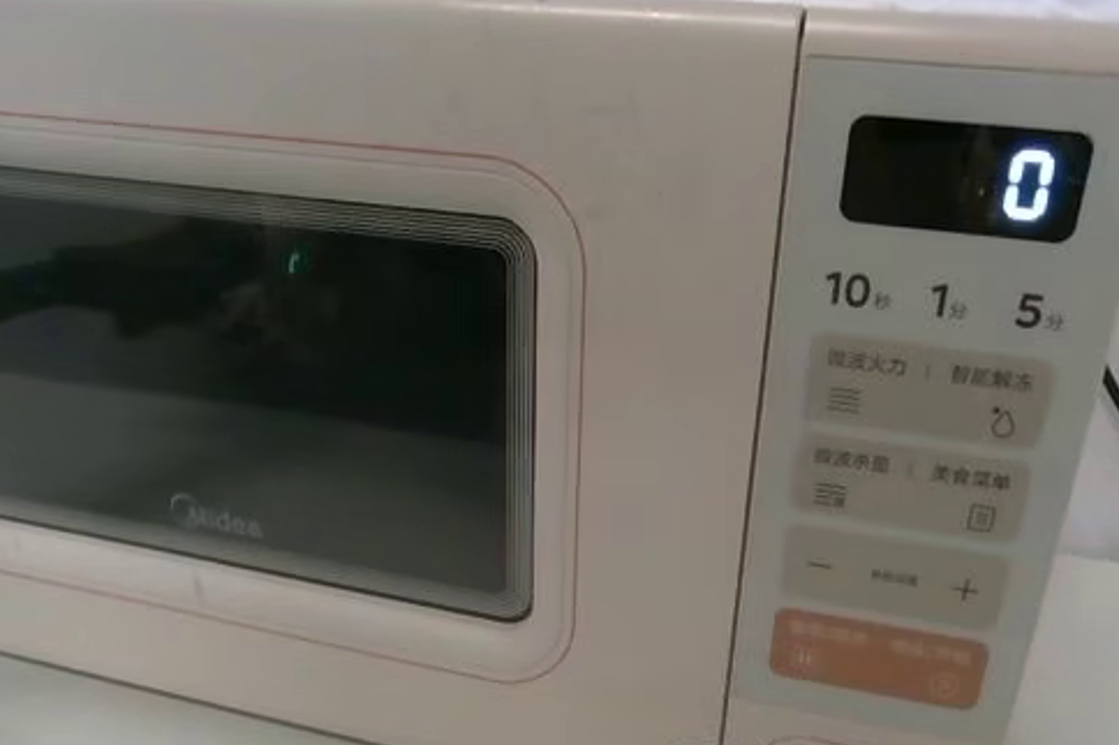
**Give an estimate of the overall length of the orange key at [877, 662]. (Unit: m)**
~0.06 metres.

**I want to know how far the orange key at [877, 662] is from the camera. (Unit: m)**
~0.26 metres.

